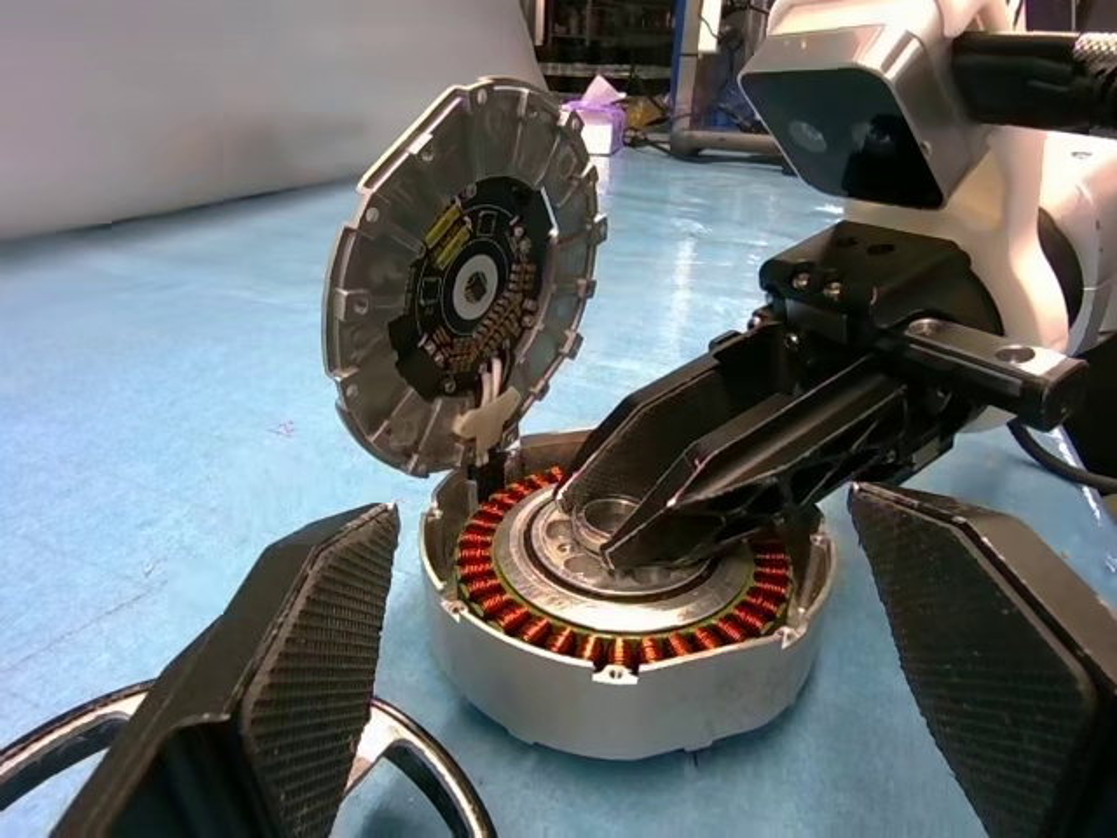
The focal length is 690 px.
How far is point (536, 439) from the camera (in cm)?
19.9
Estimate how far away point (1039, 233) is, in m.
0.162
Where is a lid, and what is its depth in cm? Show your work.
Pixel: (459, 283)
Edges: (412, 474), (510, 81)
Apparent size = √((510 − 412)² + (474 − 81)²) = 405 px
Real size ≈ 8.8 cm
Depth = focal length × real size ÷ apparent size = 690 × 8.8 ÷ 405 = 15.0 cm
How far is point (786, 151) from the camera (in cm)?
15.8
